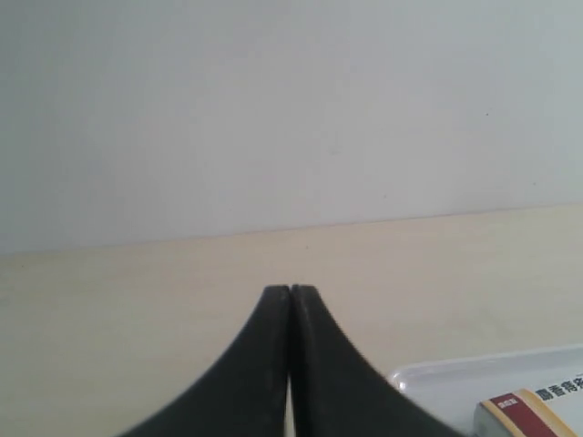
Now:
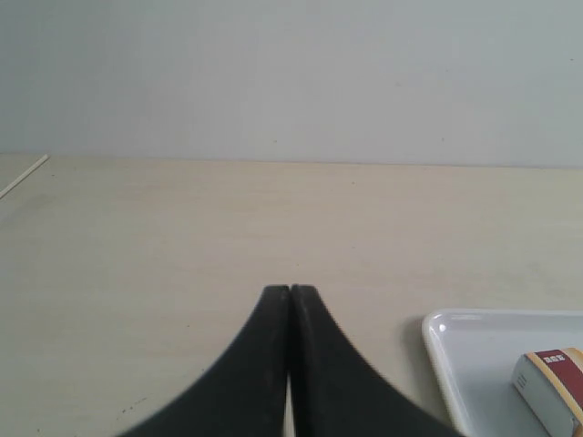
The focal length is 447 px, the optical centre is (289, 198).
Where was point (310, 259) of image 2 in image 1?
hidden
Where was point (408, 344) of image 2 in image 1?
hidden
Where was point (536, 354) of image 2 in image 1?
[491, 401]
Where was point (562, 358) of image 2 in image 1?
[515, 401]
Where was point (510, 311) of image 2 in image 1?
[466, 358]
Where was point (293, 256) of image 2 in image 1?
hidden
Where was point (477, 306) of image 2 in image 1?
[435, 357]
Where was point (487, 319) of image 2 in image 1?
[445, 369]
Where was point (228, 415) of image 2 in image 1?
on the gripper
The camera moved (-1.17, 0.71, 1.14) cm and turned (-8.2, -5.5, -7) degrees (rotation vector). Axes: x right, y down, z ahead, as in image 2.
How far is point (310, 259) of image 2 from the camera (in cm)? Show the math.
Match in image 1: hidden, so can't triangulate
Estimated depth ≈ 47.9 cm
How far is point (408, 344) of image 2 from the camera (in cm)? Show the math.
Match in image 1: hidden, so can't triangulate
Estimated depth ≈ 37.4 cm
